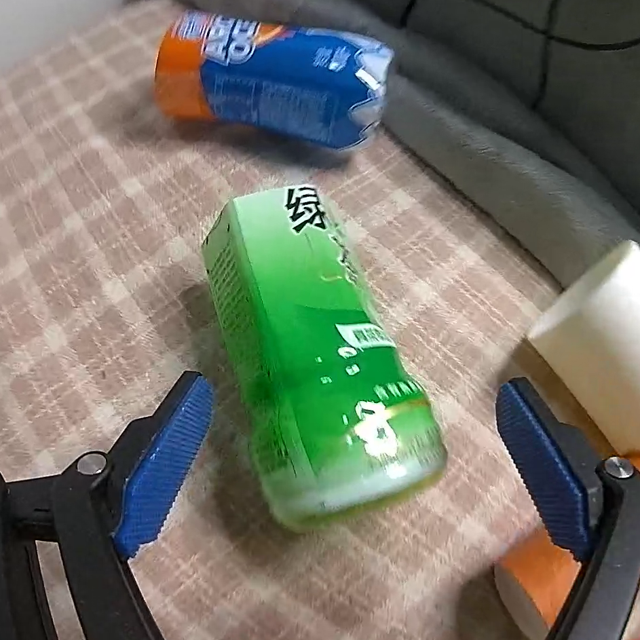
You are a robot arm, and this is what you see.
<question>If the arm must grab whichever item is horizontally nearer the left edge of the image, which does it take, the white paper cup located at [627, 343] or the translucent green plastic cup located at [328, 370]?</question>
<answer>the translucent green plastic cup</answer>
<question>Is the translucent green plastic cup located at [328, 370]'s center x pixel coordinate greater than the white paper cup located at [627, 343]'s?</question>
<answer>no</answer>
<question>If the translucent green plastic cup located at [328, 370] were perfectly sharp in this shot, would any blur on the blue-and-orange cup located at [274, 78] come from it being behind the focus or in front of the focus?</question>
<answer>behind the focus</answer>
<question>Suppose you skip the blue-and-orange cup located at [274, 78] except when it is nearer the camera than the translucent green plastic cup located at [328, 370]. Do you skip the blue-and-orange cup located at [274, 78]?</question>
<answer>yes</answer>
